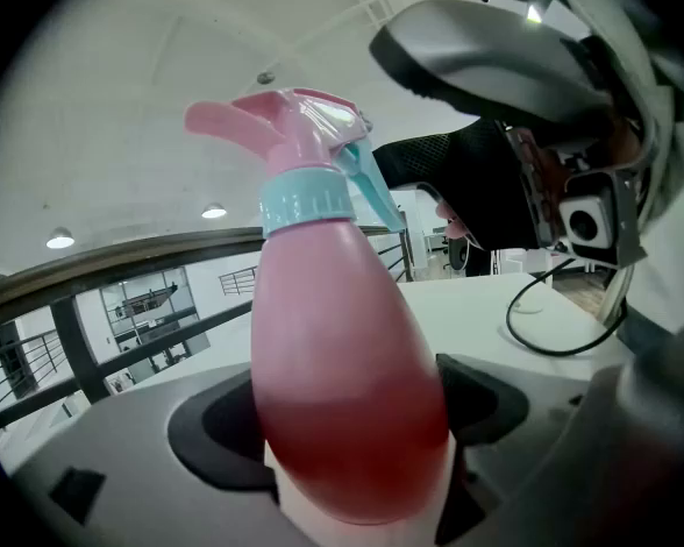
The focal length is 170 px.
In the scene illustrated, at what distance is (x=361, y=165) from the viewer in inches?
3.29

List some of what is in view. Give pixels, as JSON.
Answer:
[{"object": "blue trigger", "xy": [368, 182]}, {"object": "teal collar", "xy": [310, 198]}]

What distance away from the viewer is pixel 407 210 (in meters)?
4.163

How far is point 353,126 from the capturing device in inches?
2.97

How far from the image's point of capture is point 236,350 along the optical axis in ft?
1.215

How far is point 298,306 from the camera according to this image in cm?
5.2

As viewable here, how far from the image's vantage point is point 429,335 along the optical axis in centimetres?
24.1
